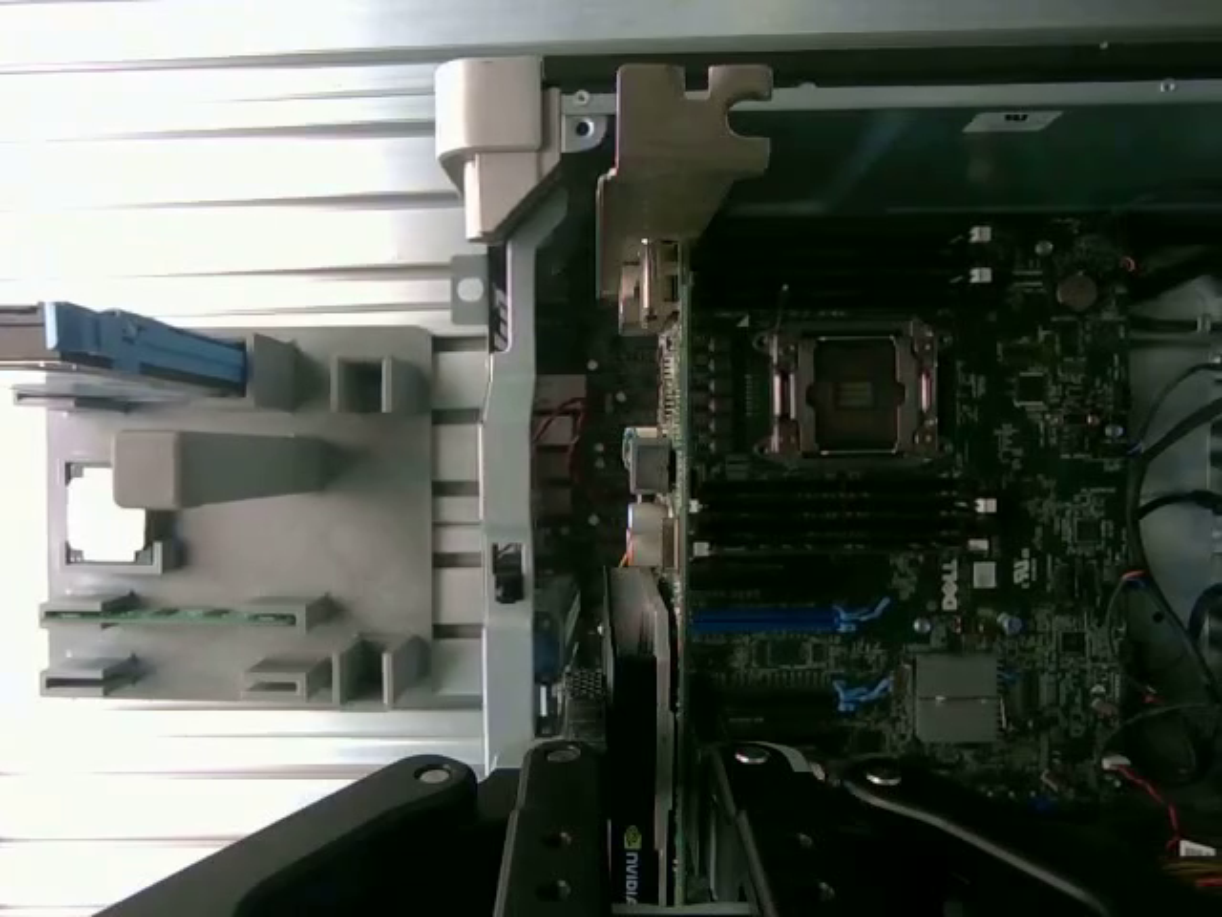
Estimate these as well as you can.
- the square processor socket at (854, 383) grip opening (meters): 0.083
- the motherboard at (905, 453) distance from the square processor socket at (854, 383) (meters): 0.045
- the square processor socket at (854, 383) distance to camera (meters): 0.386
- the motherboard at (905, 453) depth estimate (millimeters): 385
